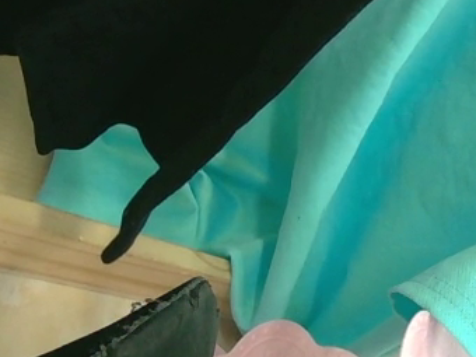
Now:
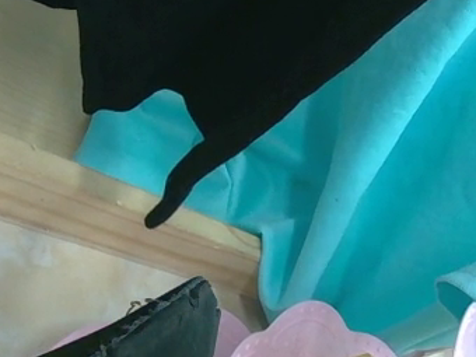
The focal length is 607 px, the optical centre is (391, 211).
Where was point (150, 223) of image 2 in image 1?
[107, 258]
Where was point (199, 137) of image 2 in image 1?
[155, 168]
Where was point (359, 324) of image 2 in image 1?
[327, 338]
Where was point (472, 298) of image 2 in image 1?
[421, 307]
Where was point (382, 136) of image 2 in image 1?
[339, 152]
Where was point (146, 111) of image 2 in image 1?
[109, 144]
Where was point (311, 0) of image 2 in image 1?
[245, 30]
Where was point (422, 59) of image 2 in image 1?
[370, 74]
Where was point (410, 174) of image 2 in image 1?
[369, 186]
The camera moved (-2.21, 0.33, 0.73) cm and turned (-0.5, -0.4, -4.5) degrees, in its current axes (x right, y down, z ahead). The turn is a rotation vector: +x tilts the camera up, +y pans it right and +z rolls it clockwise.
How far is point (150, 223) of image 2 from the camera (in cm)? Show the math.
Match in image 1: (107, 258)
Lens distortion: small
Corrected for the turn = (107, 258) rotated by (0.5, 0.4, 4.5) degrees = (110, 230)
Parallax in x = 110 - 150 = -40 px
Pixels from centre = 110 - 391 = -281 px
Depth = (focal length * move right - pixels from centre * move ahead) / parallax = (607 * (-2.21) - (-281) * 0.73) / (-40) = (-1341.47 - (-205.13)) / (-40) = -1136.34 / (-40) = 28.4 cm
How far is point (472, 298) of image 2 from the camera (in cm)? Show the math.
Match in image 1: (421, 307)
Lens distortion: small
Corrected for the turn = (421, 307) rotated by (0.5, 0.4, 4.5) degrees = (418, 304)
Parallax in x = 418 - 472 = -54 px
Pixels from centre = 418 - 391 = 27 px
Depth = (focal length * move right - pixels from centre * move ahead) / parallax = (607 * (-2.21) - 27 * 0.73) / (-54) = (-1341.47 - 19.71) / (-54) = -1361.18 / (-54) = 25.2 cm
